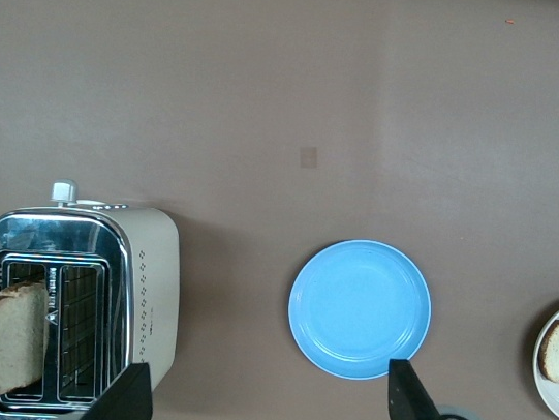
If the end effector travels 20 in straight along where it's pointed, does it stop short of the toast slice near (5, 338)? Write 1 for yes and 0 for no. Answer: 0
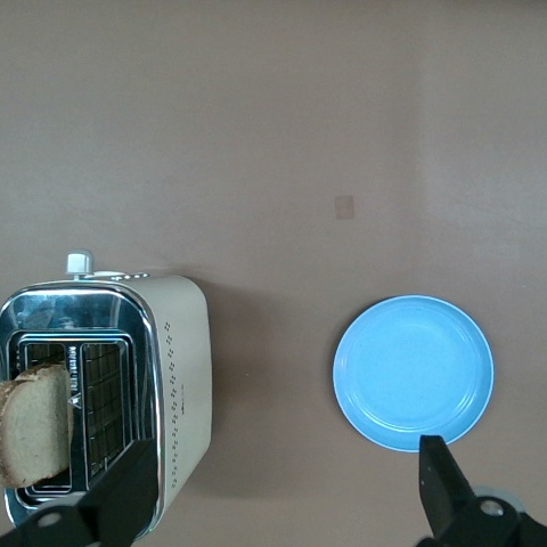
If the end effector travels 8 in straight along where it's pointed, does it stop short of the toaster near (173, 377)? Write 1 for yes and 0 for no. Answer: 1
